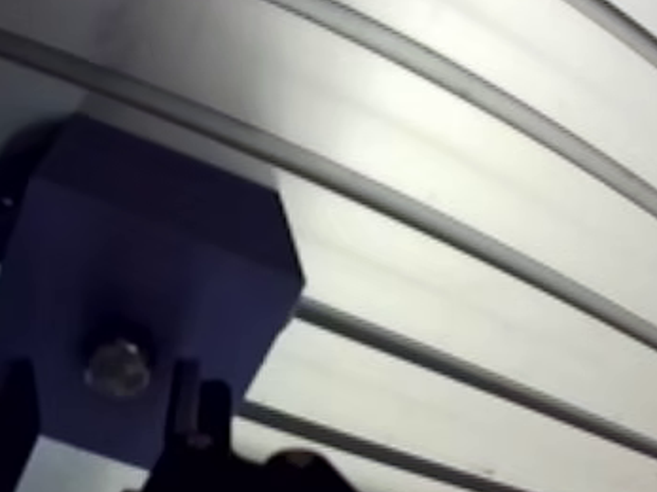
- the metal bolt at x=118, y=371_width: 1.7 cm.
